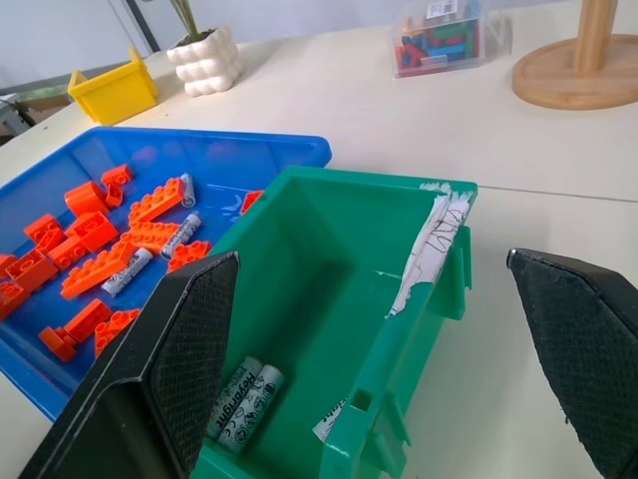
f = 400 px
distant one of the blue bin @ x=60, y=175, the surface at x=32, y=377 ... the blue bin @ x=60, y=175
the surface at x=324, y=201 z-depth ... 0.23 m
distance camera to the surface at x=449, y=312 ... 0.20 m
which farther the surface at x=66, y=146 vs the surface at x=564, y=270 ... the surface at x=66, y=146
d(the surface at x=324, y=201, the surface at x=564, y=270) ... 0.16 m
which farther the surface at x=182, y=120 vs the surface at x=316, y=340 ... the surface at x=182, y=120
